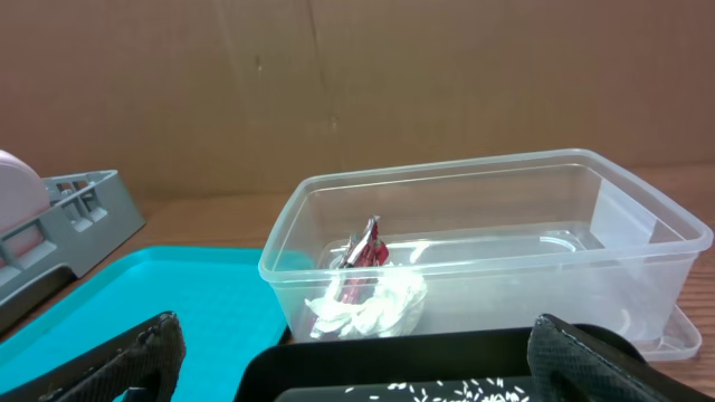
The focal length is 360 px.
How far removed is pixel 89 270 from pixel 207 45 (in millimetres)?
384

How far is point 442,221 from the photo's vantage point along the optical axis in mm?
442

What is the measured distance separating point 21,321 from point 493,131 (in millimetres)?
683

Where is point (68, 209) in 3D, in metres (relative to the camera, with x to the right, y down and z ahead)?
(-0.403, 0.014, 0.506)

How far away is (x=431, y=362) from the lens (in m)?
0.276

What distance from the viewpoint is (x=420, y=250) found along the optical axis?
1.429 feet

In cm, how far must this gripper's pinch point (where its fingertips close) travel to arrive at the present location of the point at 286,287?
18.2

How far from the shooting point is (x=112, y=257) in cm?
54.9

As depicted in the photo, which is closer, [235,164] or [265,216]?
[265,216]

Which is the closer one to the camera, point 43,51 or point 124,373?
point 124,373

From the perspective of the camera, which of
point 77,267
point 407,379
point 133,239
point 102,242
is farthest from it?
point 133,239

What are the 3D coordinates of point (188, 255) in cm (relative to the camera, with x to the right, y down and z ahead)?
(-22.9, 7.7, 49.8)

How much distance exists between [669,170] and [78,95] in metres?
0.991

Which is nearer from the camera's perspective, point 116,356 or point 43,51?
point 116,356

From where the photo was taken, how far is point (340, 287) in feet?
0.858

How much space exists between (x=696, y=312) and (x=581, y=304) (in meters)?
0.127

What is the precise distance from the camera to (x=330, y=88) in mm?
576

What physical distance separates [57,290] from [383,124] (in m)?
0.517

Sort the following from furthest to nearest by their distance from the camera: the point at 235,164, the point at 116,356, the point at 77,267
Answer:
1. the point at 235,164
2. the point at 77,267
3. the point at 116,356

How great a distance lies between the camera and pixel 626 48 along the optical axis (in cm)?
48.6

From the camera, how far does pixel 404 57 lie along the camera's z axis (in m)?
0.536

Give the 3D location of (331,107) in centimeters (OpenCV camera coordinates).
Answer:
(-3.8, -14.9, 59.0)

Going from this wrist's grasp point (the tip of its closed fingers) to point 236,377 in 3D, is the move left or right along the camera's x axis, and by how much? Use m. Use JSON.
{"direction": "left", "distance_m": 0.102}

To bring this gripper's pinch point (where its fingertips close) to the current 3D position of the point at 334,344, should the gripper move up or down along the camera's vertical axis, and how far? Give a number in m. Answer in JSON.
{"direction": "down", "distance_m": 0.077}

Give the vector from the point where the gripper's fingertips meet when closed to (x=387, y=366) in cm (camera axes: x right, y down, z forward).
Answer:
(2.6, 9.5, 18.6)

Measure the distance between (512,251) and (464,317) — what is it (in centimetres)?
16.8

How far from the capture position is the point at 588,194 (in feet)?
1.244
